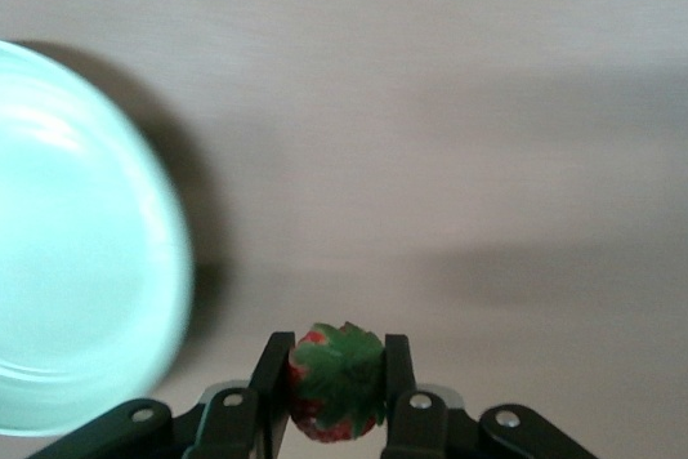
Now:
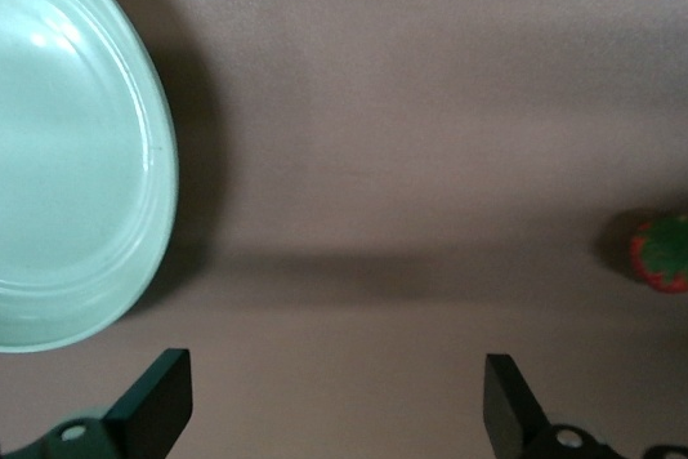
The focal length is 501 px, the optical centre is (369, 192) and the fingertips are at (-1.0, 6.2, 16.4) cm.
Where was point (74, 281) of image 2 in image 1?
[95, 366]
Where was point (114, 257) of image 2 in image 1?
[130, 342]
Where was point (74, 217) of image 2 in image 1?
[93, 306]
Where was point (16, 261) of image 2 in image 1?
[40, 348]
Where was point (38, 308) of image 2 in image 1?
[61, 393]
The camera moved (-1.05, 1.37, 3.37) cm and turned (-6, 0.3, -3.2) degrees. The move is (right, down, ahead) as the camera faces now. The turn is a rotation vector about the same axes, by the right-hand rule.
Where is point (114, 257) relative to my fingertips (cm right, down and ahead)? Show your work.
Match in image 1: (130, 342)
Lens distortion: small, but the shift is too small to rely on once the turn is undone
Depth ≈ 23.1 cm
Right of the camera = (x − centre x) × depth / focal length = (114 − 369) × 23.1 / 501 = -11.8 cm
Down from the camera = (y − centre y) × depth / focal length = (257 − 192) × 23.1 / 501 = 3.0 cm
Offset = (right, down, depth) − fingertips = (-11.8, 3.0, 23.1) − (-1.0, 6.2, 16.4) = (-10.8, -3.2, 6.7) cm
Between the fingers? no
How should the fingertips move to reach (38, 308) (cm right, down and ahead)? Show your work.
Match in image 1: (61, 393)
Lens distortion: small
Without the rotation = (61, 393) rotated by (6, -0.3, 3.2) degrees = (59, 318)
Parallax in x = 59 − 38 = 21 px
Pixels from centre = 59 − 369 = -310 px
Depth = (focal length × move right − pixels from centre × move ahead) / parallax = (501 × (-1.05) − (-310) × 3.37) / 21 = (-526.05 − (-1044.7)) / 21 = 518.65 / 21 = 24.7 cm
Right of the camera ≈ -16.5 cm
Down from the camera ≈ 5.8 cm
Offset = (right, down, depth) − fingertips = (-16.5, 5.8, 24.7) − (-1.0, 6.2, 16.4) = (-15.5, -0.4, 8.3) cm
Between the fingers? no
